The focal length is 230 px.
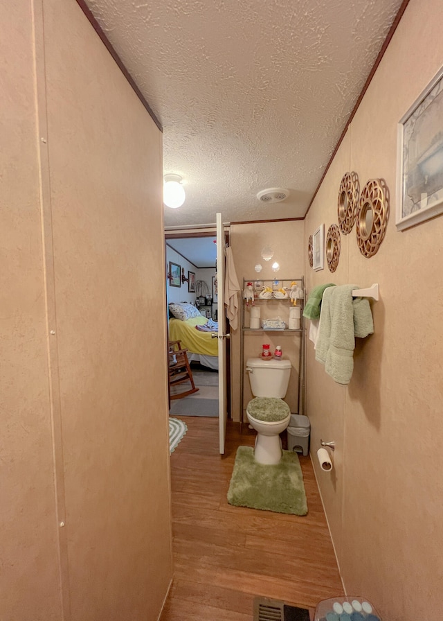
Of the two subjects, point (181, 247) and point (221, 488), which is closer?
point (221, 488)

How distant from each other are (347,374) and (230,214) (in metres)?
1.86

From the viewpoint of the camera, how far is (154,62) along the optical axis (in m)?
0.80

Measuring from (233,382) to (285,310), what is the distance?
3.24 ft

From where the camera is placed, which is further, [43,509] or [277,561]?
[277,561]

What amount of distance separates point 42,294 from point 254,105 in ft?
3.60

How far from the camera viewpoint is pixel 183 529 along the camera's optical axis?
4.69 ft

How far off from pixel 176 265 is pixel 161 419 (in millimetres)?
4240

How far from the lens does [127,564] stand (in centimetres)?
81

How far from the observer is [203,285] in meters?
6.75

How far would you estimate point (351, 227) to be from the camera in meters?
1.09

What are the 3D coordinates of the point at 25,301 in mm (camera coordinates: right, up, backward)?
(-398, 18, -476)

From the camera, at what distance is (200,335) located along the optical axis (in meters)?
4.06

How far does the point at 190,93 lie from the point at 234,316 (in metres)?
1.82

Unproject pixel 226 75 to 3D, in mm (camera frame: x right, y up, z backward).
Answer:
(19, 854, -850)

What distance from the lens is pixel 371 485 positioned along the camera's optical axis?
86 centimetres

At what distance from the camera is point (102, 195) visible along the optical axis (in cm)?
70

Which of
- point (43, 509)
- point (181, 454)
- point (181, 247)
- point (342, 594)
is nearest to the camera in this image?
point (43, 509)

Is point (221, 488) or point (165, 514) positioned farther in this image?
point (221, 488)

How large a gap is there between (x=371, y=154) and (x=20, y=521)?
144 centimetres

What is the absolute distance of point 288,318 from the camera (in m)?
2.44

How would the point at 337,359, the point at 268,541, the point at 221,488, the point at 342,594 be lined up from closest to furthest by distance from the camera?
the point at 337,359 → the point at 342,594 → the point at 268,541 → the point at 221,488

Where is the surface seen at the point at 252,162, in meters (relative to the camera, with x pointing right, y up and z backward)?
(0.19, 0.89, -1.41)
